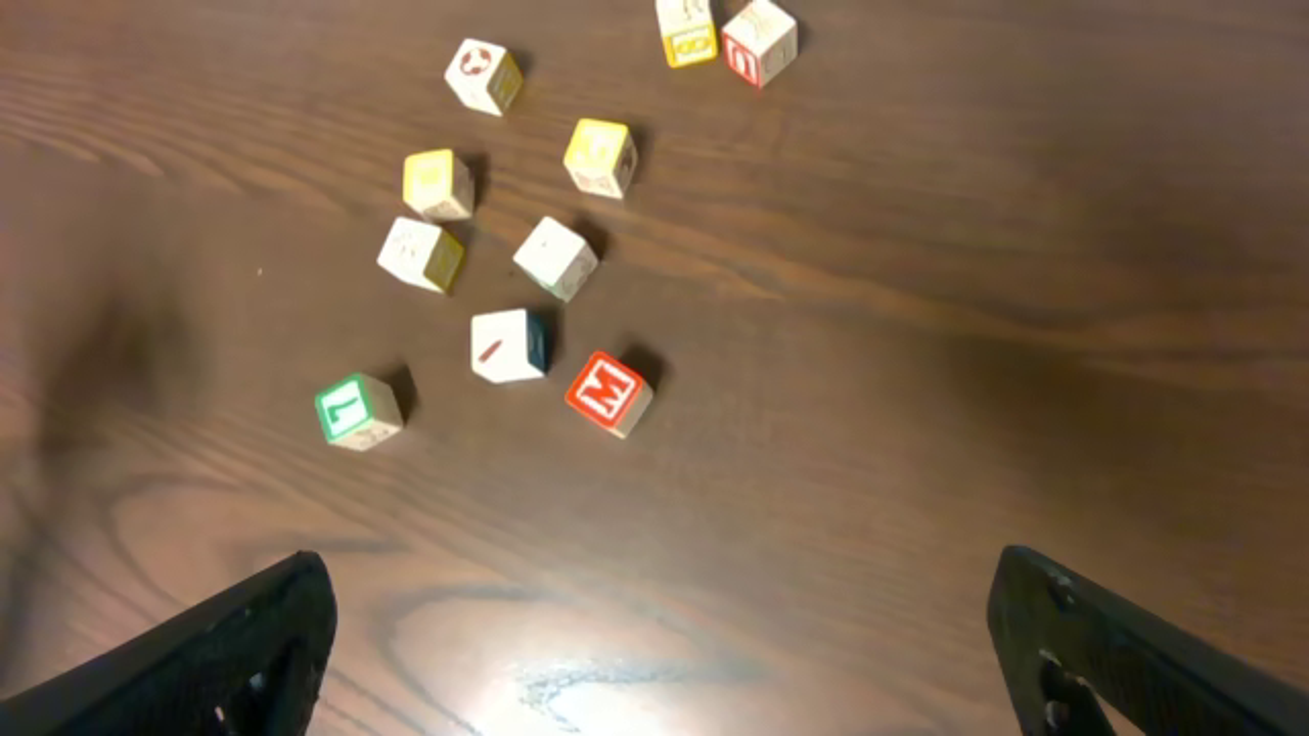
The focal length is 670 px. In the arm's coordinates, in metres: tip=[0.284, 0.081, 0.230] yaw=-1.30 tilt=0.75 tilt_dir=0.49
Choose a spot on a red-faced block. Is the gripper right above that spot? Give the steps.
Red-faced block: at (610, 393)
Spot straight below the gripper: (748, 584)
Offset right in the picture ~ -0.062 m
Offset up in the picture ~ 0.089 m
Picture right, in the arm's axes = (cos(yaw), sin(yaw)) = (cos(-1.30), sin(-1.30)) = (0.267, -0.964)
Picture up, in the arm's axes = (-sin(yaw), cos(yaw)) = (0.964, 0.267)
Move = offset right * picture right + offset up * picture up = -0.062 * (0.267, -0.964) + 0.089 * (0.964, 0.267) = (0.069, 0.084) m
Target = tip + move = (0.284, 0.081) + (0.069, 0.084) = (0.353, 0.165) m
Length of the move = sqrt(0.069**2 + 0.084**2) = 0.109 m
Lined up (within 0.02 m)? 0.109 >= 0.02, so no
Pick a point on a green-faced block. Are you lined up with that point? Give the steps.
Green-faced block: at (360, 409)
Spot straight below the gripper: (748, 584)
Offset right in the picture ~ -0.197 m
Offset up in the picture ~ 0.085 m
Picture right, in the arm's axes = (cos(yaw), sin(yaw)) = (cos(-1.30), sin(-1.30)) = (0.267, -0.964)
Picture up, in the arm's axes = (-sin(yaw), cos(yaw)) = (0.964, 0.267)
Move = offset right * picture right + offset up * picture up = -0.197 * (0.267, -0.964) + 0.085 * (0.964, 0.267) = (0.029, 0.213) m
Target = tip + move = (0.284, 0.081) + (0.029, 0.213) = (0.313, 0.294) m
Length of the move = sqrt(0.029**2 + 0.213**2) = 0.215 m
Lined up (within 0.02 m)? 0.215 >= 0.02, so no
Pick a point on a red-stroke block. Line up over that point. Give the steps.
Red-stroke block: at (512, 342)
Spot straight below the gripper: (748, 584)
Offset right in the picture ~ -0.115 m
Offset up in the picture ~ 0.118 m
Picture right, in the arm's axes = (cos(yaw), sin(yaw)) = (cos(-1.30), sin(-1.30)) = (0.267, -0.964)
Picture up, in the arm's axes = (-sin(yaw), cos(yaw)) = (0.964, 0.267)
Move = offset right * picture right + offset up * picture up = -0.115 * (0.267, -0.964) + 0.118 * (0.964, 0.267) = (0.083, 0.142) m
Target = tip + move = (0.284, 0.081) + (0.083, 0.142) = (0.367, 0.223) m
Length of the move = sqrt(0.083**2 + 0.142**2) = 0.164 m
Lined up to begin with (within 0.02 m)? 0.164 >= 0.02, so no
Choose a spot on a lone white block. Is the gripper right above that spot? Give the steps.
Lone white block: at (485, 76)
Spot straight below the gripper: (748, 584)
Offset right in the picture ~ -0.139 m
Offset up in the picture ~ 0.281 m
Picture right, in the arm's axes = (cos(yaw), sin(yaw)) = (cos(-1.30), sin(-1.30)) = (0.267, -0.964)
Picture up, in the arm's axes = (-sin(yaw), cos(yaw)) = (0.964, 0.267)
Move = offset right * picture right + offset up * picture up = -0.139 * (0.267, -0.964) + 0.281 * (0.964, 0.267) = (0.234, 0.209) m
Target = tip + move = (0.284, 0.081) + (0.234, 0.209) = (0.518, 0.290) m
Length of the move = sqrt(0.234**2 + 0.209**2) = 0.314 m
Lined up (within 0.02 m)? 0.314 >= 0.02, so no
